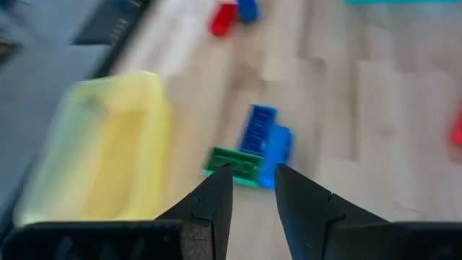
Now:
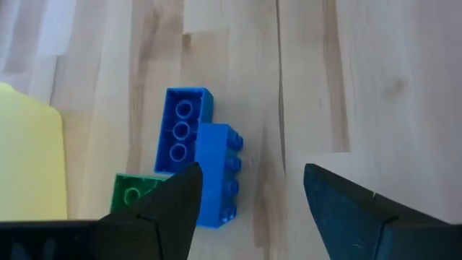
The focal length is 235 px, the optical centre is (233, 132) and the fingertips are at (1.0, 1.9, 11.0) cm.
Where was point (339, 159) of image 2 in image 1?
[351, 165]
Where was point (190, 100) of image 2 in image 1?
[266, 114]
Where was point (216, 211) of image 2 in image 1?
[268, 179]
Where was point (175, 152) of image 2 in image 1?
[252, 140]
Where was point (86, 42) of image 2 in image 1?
[195, 72]
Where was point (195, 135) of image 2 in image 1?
[266, 133]
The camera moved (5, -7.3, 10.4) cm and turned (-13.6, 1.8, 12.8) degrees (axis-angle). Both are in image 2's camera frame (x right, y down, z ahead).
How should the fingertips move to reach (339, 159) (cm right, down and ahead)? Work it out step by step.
Match in image 1: (351, 165)
Lens distortion: small
Corrected for the turn = (351, 165) rotated by (13.6, -1.8, -12.8) degrees = (341, 83)
Parallax in y = 83 - 159 = -76 px
Pixels from centre = 83 - 132 = -49 px
Depth = (focal length · move down - pixels from centre · move ahead) / parallax = (235 · (-7.3) - (-49) · 10.4) / (-76) = (-1715.5 - (-509.6)) / (-76) = -1205.9 / (-76) = 15.9 cm
Right of the camera = (x - centre x) · depth / focal length = (339 - 233) · 15.9 / 235 = 7.2 cm
Down from the camera = (y - centre y) · depth / focal length = (159 - 132) · 15.9 / 235 = 1.8 cm
From the fingertips = (right, down, depth) - fingertips = (7.2, 1.8, 15.9) - (1.0, 1.9, 11.0) = (6.2, -0.1, 4.9) cm
If I closed now, would that point be between the fingertips? no
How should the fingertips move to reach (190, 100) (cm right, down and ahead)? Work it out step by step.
Match in image 1: (266, 114)
Lens distortion: small
Corrected for the turn = (266, 114) rotated by (13.6, -1.8, -12.8) degrees = (249, 50)
Parallax in x = 249 - 190 = 59 px
Pixels from centre = 249 - 233 = 16 px
Depth = (focal length · move right - pixels from centre · move ahead) / parallax = (235 · 5 - 16 · 10.4) / 59 = (1175 - 166.4) / 59 = 1008.6 / 59 = 17.1 cm
Right of the camera = (x - centre x) · depth / focal length = (190 - 233) · 17.1 / 235 = -3.1 cm
Down from the camera = (y - centre y) · depth / focal length = (100 - 132) · 17.1 / 235 = -2.3 cm
From the fingertips = (right, down, depth) - fingertips = (-3.1, -2.3, 17.1) - (1.0, 1.9, 11.0) = (-4.1, -4.2, 6.1) cm
If I closed now, would that point be between the fingertips? no
